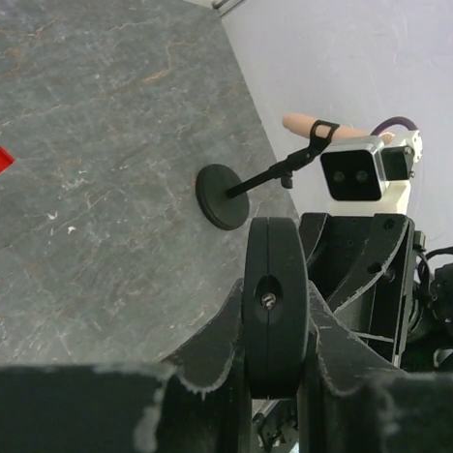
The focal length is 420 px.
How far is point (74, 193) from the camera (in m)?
0.494
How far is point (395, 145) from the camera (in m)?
0.290
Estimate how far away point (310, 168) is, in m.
0.897
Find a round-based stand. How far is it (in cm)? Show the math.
Position in the image: (226, 210)
Opposite edges: (208, 165), (235, 228)
Span in the image = √((235 - 208)² + (228 - 165)²) = 69 px
Actual span ≈ 11.3 cm
Depth = focal length × actual span / span in the image = 420 × 11.3 / 69 = 68.8 cm
